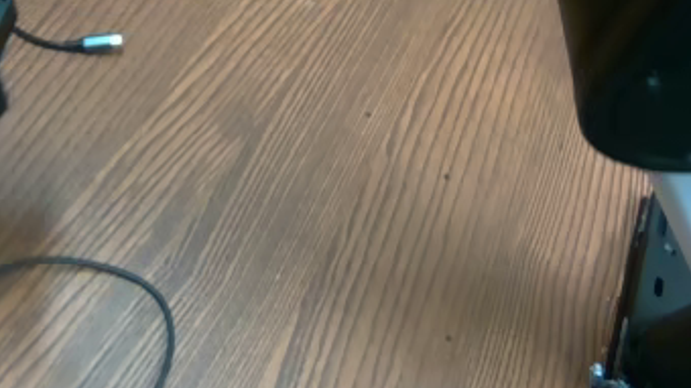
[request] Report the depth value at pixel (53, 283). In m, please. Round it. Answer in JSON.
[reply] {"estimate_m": 0.40}
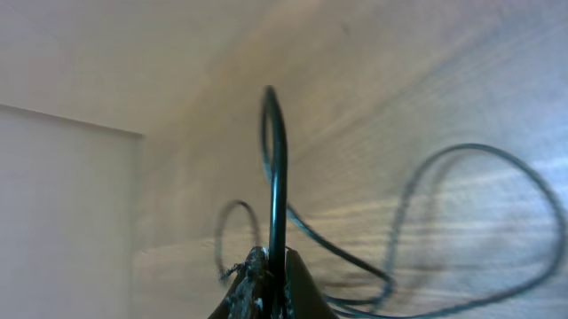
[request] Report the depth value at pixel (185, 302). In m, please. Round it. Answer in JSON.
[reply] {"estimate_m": 0.59}
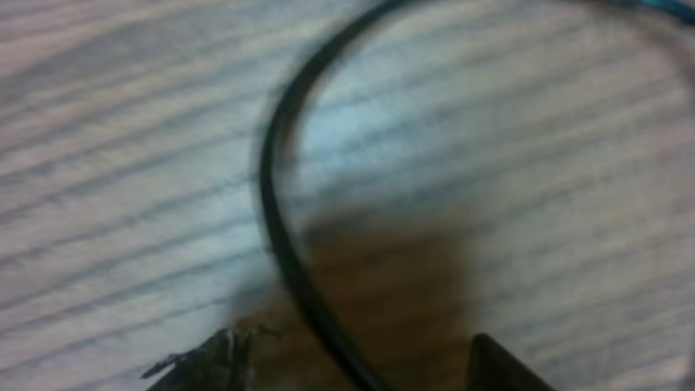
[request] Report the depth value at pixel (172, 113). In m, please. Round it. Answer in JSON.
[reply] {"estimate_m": 0.11}
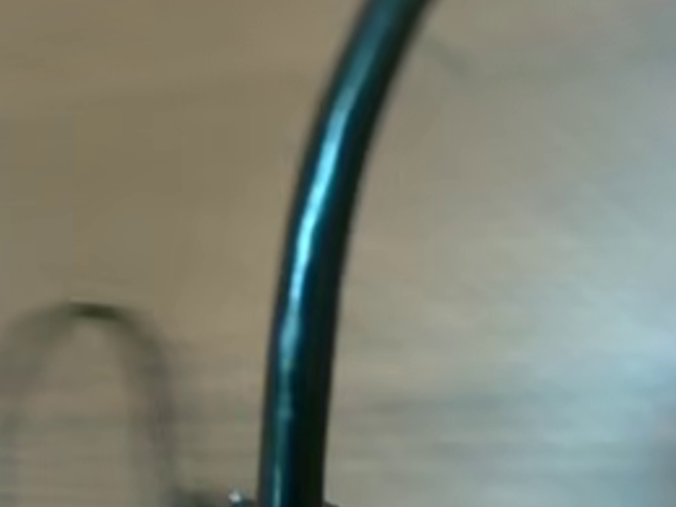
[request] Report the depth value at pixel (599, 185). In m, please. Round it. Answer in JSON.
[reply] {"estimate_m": 0.26}
